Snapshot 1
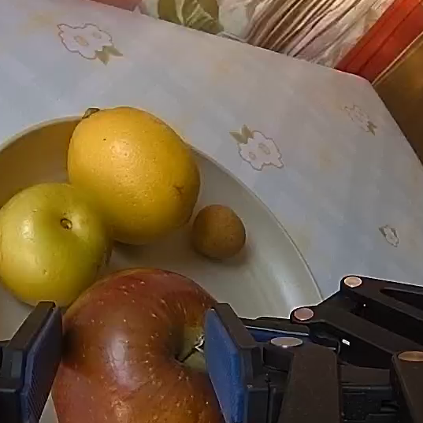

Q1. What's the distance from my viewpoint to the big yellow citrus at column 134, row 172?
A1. 22.6 centimetres

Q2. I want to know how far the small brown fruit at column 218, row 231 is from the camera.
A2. 26.8 centimetres

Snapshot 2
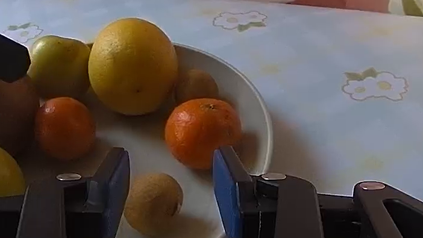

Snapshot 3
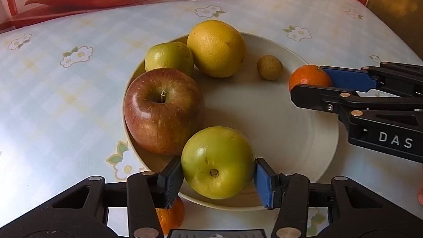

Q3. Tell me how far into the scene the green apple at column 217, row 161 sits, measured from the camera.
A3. 13.1 centimetres

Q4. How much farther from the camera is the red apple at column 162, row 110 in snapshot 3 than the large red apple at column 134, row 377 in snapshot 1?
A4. 2.0 centimetres

